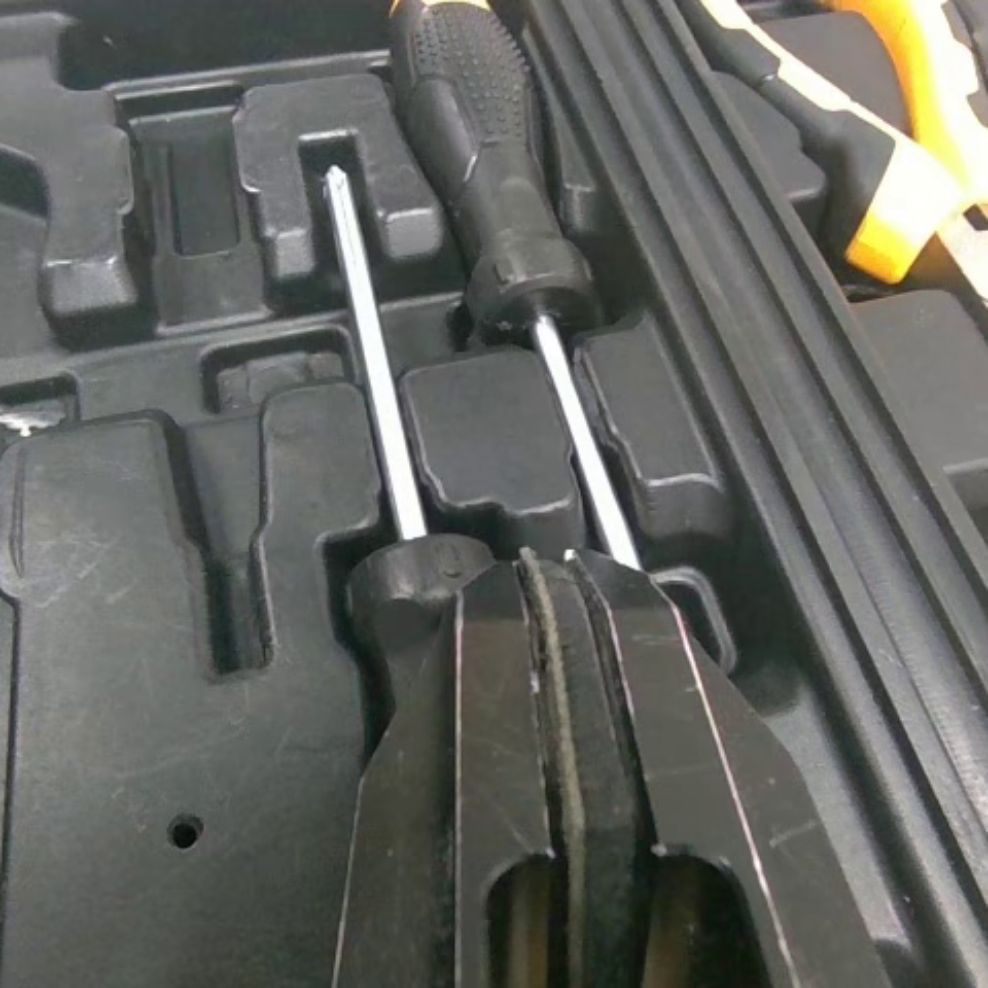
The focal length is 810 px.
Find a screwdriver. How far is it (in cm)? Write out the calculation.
Location: (466, 97)
Edges: (466, 299), (584, 264)
Size in the image = √((584 − 466)² + (299 − 264)²) = 123 px
True size ≈ 1.9 cm
Depth = focal length × true size / size in the image = 810 × 1.9 / 123 = 12.5 cm
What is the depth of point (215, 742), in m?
0.095
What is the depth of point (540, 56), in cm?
14.5
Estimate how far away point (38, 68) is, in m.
0.143
